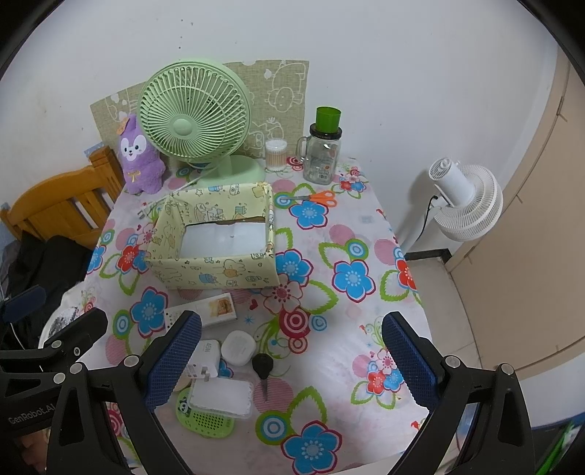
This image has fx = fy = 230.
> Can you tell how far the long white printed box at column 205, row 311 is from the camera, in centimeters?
32.8 centimeters
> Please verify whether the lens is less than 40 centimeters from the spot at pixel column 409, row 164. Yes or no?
no
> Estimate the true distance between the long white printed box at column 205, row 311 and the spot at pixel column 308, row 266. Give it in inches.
7.7 inches
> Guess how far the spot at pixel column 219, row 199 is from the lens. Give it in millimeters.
390 millimeters
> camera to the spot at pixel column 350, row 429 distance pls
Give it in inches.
9.6 inches
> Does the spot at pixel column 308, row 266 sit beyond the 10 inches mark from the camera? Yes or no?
yes
